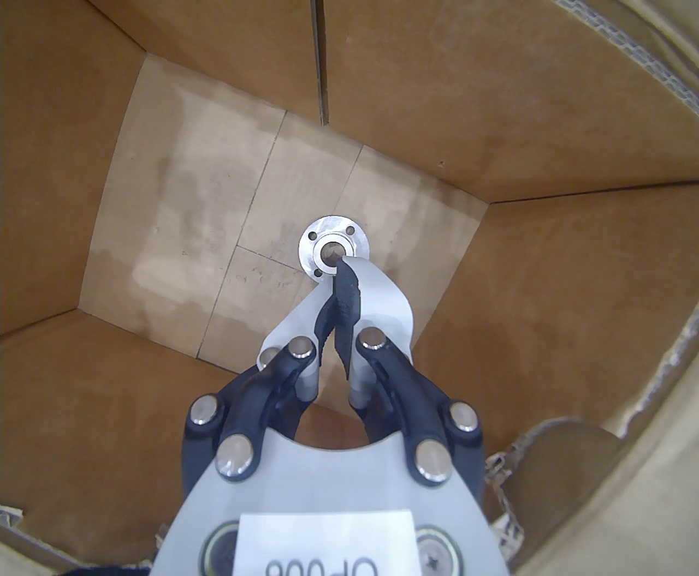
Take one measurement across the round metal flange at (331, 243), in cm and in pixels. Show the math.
Real size ≈ 5.4 cm
Opposite edges: (299, 260), (361, 229)
Size in pixels = √((361 - 299)² + (260 - 229)²) = 69 px
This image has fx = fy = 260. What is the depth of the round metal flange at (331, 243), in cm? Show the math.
Distance = focal length × real size / size in pixels = 260 × 5.4 / 69 = 20.3 cm
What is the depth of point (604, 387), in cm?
8.3
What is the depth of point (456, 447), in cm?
6.2
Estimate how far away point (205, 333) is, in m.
0.228
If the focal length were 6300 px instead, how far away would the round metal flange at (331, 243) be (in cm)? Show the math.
Distance = focal length × real size / size in pixels = 6300 × 5.4 / 69 = 493.0 cm
